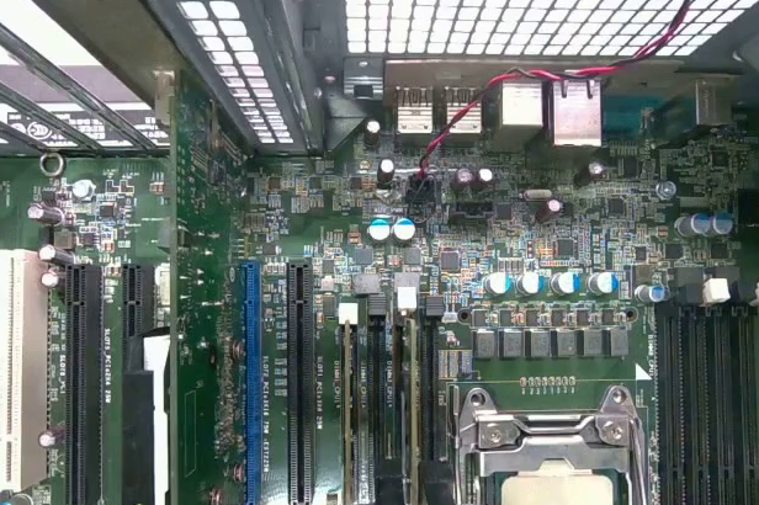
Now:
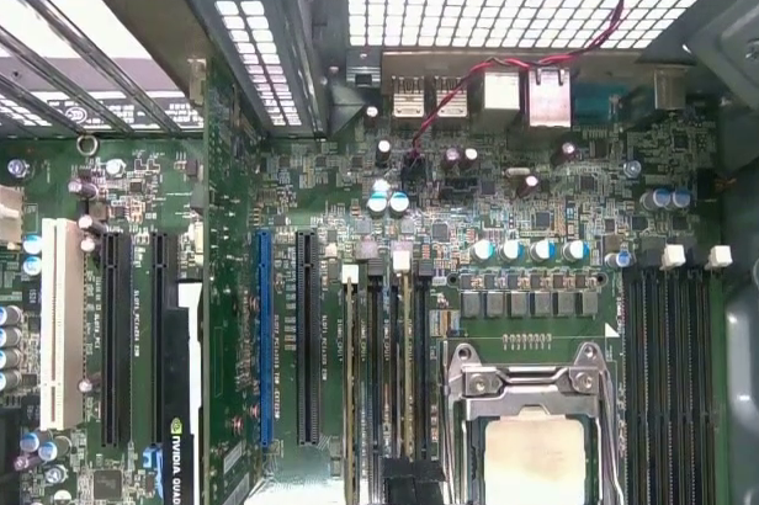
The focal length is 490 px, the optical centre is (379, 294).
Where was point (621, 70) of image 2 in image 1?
[658, 80]
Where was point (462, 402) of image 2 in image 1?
[475, 454]
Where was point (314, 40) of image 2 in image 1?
[306, 46]
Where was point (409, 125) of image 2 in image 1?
[415, 141]
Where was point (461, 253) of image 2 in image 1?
[474, 285]
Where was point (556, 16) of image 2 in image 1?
[590, 19]
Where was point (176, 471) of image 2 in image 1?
out of view
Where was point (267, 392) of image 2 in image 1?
[256, 443]
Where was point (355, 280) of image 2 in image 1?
[354, 319]
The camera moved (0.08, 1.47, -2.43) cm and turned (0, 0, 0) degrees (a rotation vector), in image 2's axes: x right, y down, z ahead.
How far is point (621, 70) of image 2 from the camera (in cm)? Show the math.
Match in image 1: (658, 80)
Lens distortion: small
Corrected for the turn = (658, 80) rotated by (0, 0, 0) degrees = (658, 80)
Parallax in x = 658 − 621 = 37 px
Pixels from centre = 658 − 379 = 279 px
Depth = (focal length × move right − pixels from centre × move ahead) / parallax = (490 × 0.08 − 279 × (-2.43)) / 37 = (39.2 − (-677.97)) / 37 = 717.17 / 37 = 19.4 cm
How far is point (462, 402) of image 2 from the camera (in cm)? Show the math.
Match in image 1: (475, 454)
Lens distortion: small
Corrected for the turn = (475, 454) rotated by (0, 0, 0) degrees = (475, 454)
Parallax in y = 454 − 402 = 52 px
Pixels from centre = 454 − 294 = 160 px
Depth = (focal length × move down − pixels from centre × move ahead) / parallax = (490 × 1.47 − 160 × (-2.43)) / 52 = (720.3 − (-388.8)) / 52 = 1109.1 / 52 = 21.3 cm
